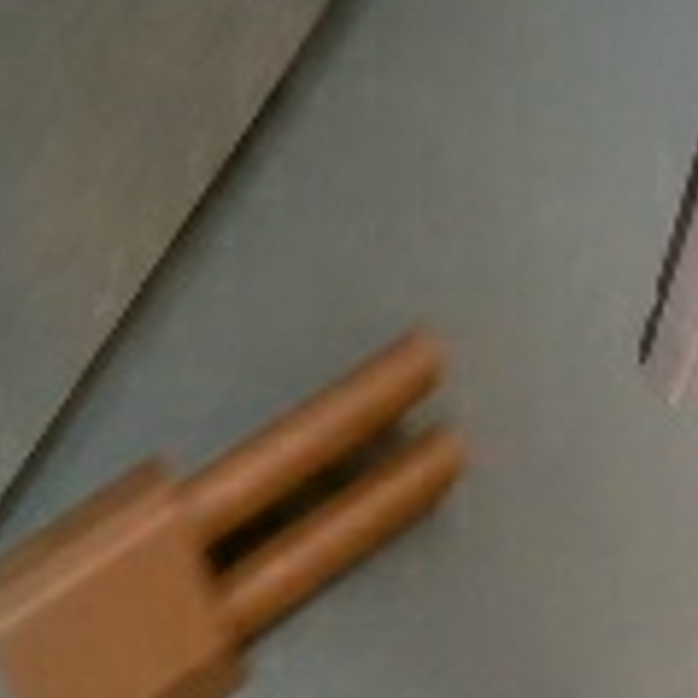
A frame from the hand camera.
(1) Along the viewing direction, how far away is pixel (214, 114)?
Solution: 264 millimeters
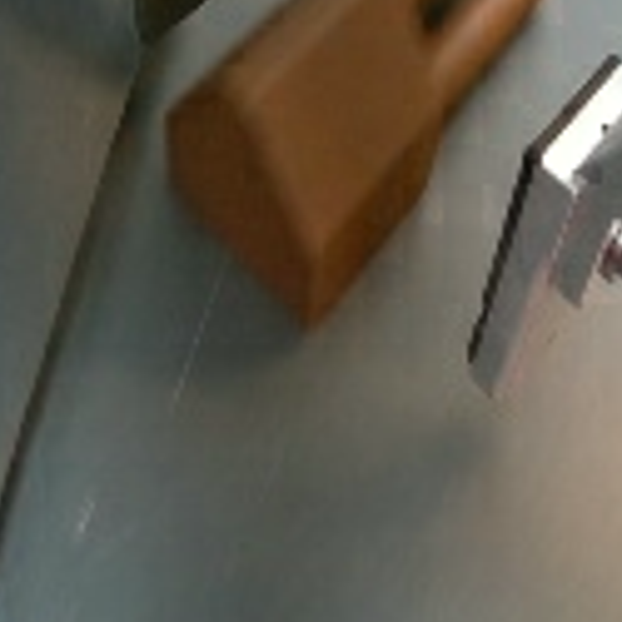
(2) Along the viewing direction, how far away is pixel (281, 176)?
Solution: 136 millimeters
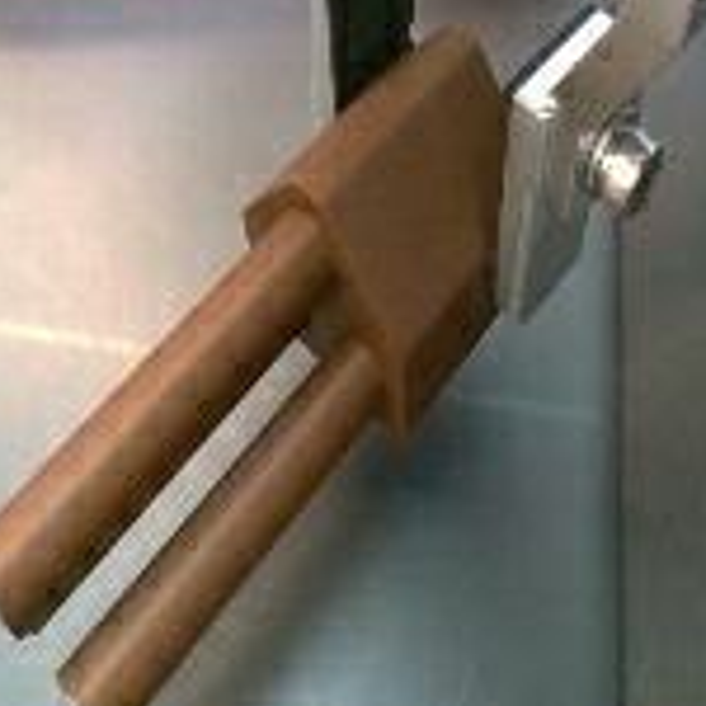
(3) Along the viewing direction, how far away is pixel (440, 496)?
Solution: 155 millimeters
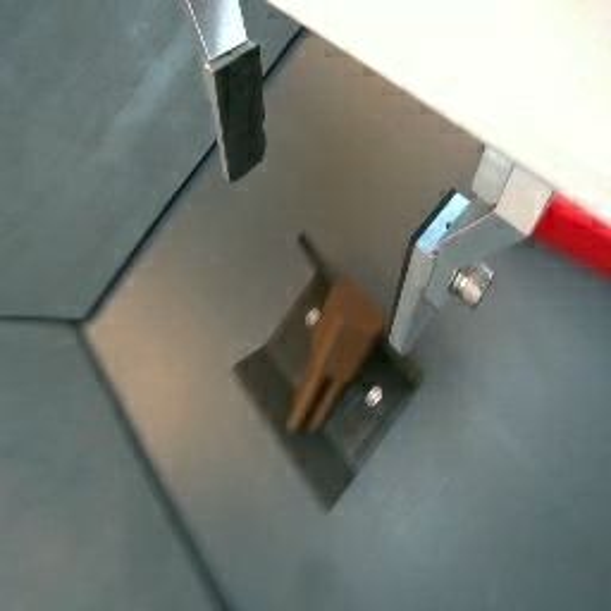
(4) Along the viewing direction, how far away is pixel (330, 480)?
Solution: 297 millimeters
